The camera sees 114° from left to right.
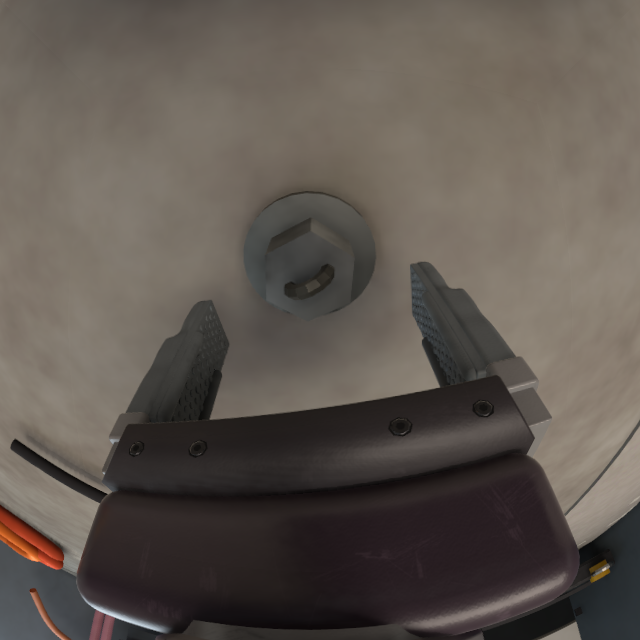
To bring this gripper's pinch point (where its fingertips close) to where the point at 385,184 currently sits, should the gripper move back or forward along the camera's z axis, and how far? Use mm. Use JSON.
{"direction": "forward", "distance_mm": 18}

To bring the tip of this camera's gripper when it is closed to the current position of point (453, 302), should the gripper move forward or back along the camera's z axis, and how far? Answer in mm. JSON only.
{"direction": "back", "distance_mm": 46}

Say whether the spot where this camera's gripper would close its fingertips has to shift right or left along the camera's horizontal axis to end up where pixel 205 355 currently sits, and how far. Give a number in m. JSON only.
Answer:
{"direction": "left", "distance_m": 0.046}

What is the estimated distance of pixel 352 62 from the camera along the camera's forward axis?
133 mm

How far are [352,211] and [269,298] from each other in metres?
0.067

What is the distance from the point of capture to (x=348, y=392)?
25.9cm

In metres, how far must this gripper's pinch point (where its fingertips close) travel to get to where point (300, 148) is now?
0.089

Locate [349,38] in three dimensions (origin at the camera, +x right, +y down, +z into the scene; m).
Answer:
(0.016, -0.151, 0.125)

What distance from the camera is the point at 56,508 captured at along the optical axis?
0.498m

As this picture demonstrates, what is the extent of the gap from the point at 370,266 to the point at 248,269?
7.4 centimetres

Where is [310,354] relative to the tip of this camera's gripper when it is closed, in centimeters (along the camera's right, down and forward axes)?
(-0.4, 3.2, 8.3)

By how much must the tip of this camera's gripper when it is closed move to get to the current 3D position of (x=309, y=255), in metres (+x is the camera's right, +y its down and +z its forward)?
(-0.002, -0.025, 0.004)

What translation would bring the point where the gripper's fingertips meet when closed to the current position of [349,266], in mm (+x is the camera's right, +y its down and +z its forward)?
(18, -21, 8)

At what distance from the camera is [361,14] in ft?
0.382

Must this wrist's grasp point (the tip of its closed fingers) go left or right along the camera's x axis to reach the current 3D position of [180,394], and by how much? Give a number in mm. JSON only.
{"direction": "left", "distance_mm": 45}

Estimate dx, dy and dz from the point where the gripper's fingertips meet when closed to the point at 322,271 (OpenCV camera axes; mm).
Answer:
(4, -17, 2)

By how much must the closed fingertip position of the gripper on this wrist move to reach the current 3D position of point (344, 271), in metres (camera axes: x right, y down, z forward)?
(0.016, -0.018, 0.009)

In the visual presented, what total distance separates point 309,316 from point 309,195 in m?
0.067

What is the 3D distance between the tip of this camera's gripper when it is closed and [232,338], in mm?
98

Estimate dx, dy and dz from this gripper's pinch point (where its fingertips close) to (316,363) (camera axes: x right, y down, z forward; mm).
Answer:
(0, 40, 88)
